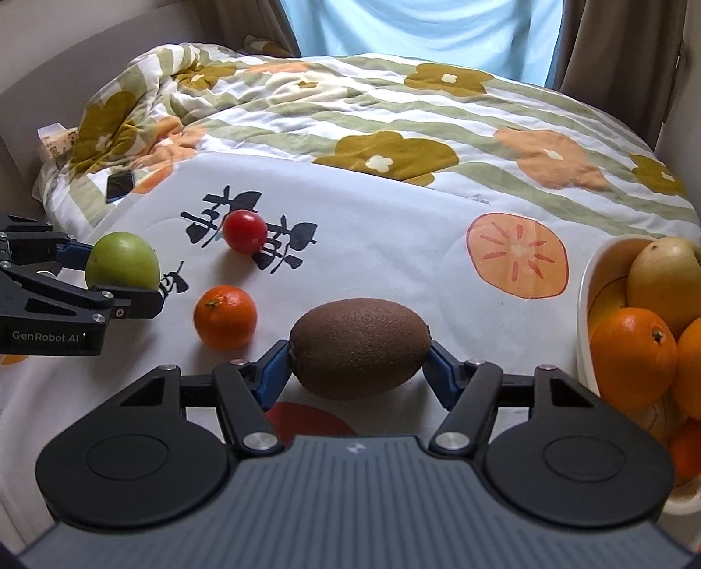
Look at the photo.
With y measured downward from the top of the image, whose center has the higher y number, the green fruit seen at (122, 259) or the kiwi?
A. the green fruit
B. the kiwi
B
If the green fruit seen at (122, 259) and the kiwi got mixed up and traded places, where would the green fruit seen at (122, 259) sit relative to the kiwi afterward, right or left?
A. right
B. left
A
